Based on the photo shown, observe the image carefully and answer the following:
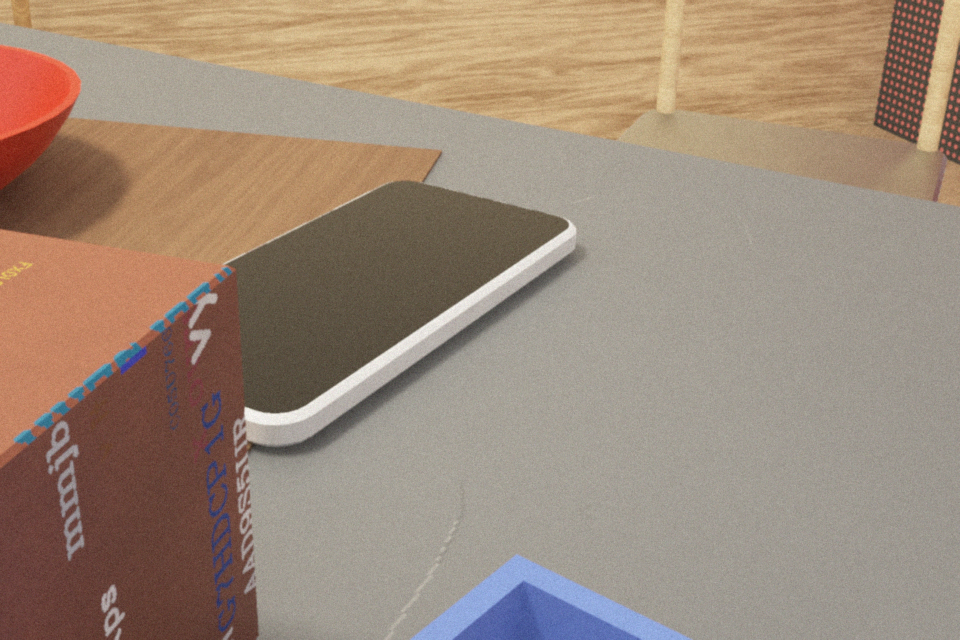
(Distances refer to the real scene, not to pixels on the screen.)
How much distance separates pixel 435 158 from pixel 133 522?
291 mm

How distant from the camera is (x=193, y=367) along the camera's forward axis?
18.1 cm

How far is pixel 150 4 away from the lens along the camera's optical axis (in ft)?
8.37

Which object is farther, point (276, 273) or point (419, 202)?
point (419, 202)

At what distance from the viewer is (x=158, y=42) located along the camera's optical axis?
8.497 feet

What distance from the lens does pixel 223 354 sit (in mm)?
189

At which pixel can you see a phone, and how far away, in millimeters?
(375, 296), 326 millimeters

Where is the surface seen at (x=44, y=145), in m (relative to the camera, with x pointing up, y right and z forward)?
(0.052, -0.130, 0.379)

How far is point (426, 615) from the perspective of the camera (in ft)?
0.75

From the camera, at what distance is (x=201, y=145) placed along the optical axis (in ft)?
1.49

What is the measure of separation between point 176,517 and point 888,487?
0.520 feet

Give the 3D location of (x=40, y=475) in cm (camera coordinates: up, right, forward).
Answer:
(-1.8, -5.1, 14.8)

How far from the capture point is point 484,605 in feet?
0.61

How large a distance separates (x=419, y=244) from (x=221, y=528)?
170 mm

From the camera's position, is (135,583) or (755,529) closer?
(135,583)

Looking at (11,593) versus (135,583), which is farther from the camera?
(135,583)

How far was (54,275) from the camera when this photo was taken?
18.3 cm

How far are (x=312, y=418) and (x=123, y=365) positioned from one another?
0.12m
